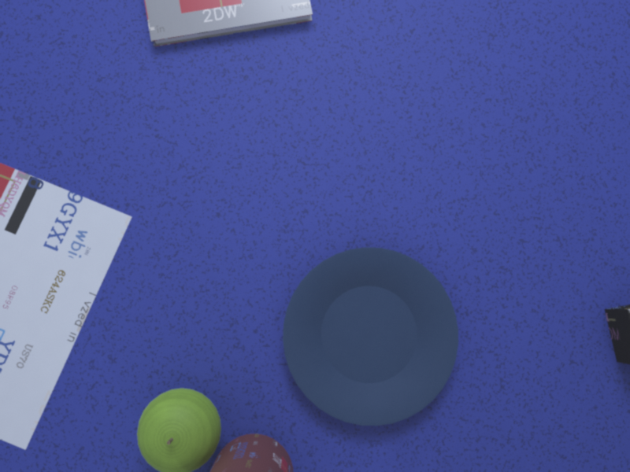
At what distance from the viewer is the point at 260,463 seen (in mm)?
384

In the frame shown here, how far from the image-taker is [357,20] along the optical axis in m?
0.519

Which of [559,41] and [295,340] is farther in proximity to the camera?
[559,41]

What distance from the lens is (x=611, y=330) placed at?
489 millimetres

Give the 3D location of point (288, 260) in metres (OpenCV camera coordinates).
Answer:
(-0.023, 0.022, 0.490)

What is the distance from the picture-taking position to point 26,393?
469 mm

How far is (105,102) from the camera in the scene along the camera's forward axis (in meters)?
0.501

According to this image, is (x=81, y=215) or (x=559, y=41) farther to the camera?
(x=559, y=41)

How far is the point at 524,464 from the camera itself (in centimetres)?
47.7

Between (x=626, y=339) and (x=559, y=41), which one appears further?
(x=559, y=41)

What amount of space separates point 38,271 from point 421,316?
1.082 feet

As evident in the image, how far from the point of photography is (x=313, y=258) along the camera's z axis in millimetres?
491

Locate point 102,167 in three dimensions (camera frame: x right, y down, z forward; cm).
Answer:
(-18.6, -6.0, 49.4)

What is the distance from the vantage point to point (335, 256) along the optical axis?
476 millimetres

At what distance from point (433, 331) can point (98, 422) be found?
0.950 feet

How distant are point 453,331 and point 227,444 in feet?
0.680

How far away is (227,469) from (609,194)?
0.399 meters

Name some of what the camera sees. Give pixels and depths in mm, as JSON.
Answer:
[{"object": "plate", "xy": [370, 336], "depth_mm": 481}]
